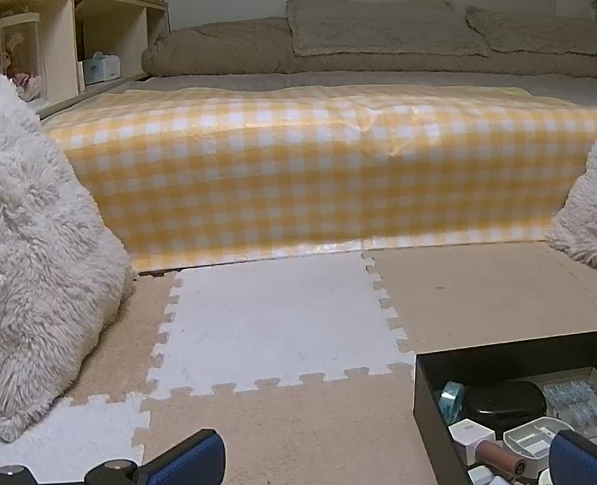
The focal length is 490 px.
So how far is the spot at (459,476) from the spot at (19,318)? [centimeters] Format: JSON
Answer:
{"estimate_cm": 44.5}
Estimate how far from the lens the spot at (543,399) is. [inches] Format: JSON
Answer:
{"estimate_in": 15.1}
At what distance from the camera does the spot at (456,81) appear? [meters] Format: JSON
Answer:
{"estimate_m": 1.587}
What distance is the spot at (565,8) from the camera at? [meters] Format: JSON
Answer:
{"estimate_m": 1.934}
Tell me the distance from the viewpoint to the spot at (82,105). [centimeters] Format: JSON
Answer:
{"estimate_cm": 97.7}
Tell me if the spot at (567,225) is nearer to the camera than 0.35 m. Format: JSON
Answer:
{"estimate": false}
